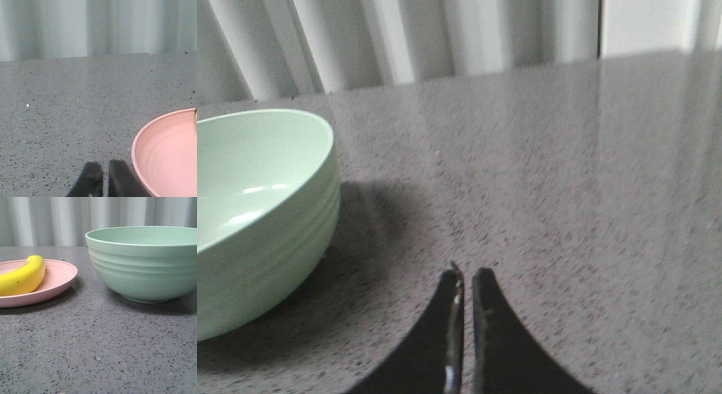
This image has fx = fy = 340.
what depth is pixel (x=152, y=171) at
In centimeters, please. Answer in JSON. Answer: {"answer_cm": 33.9}
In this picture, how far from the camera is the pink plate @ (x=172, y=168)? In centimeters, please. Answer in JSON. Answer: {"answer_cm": 35.0}
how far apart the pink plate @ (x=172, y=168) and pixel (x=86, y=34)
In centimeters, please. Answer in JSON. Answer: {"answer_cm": 40.1}
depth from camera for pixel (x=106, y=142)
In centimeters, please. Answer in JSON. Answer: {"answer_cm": 40.1}
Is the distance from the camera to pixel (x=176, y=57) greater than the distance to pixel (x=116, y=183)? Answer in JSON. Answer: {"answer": true}
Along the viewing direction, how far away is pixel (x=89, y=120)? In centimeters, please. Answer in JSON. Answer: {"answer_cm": 44.9}
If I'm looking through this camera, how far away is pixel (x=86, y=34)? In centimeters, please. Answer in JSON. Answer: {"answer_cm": 68.5}
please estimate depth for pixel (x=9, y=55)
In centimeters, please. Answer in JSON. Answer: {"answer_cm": 69.3}
